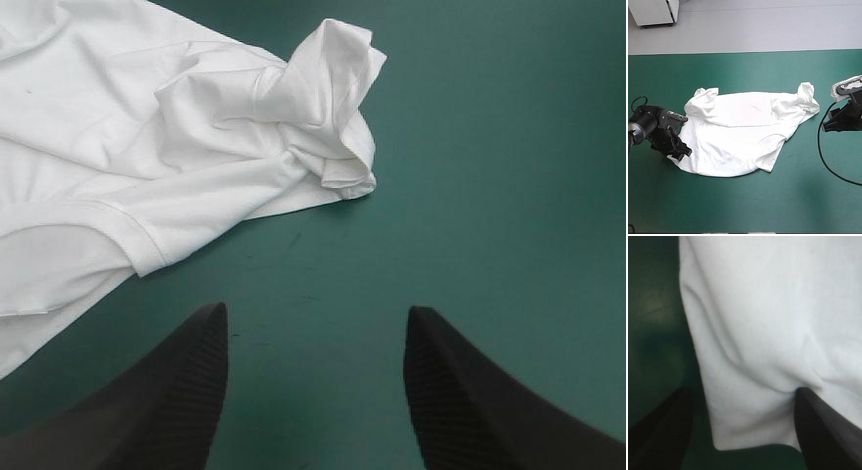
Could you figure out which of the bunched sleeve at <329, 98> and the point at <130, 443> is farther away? The bunched sleeve at <329, 98>.
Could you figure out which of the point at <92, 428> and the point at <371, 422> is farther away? The point at <371, 422>.
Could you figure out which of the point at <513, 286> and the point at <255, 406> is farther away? The point at <513, 286>.
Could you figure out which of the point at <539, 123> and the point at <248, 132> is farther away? The point at <539, 123>.
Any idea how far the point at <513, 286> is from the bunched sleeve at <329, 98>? 19.7 cm.
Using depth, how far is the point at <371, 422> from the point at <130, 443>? 28.7 cm.
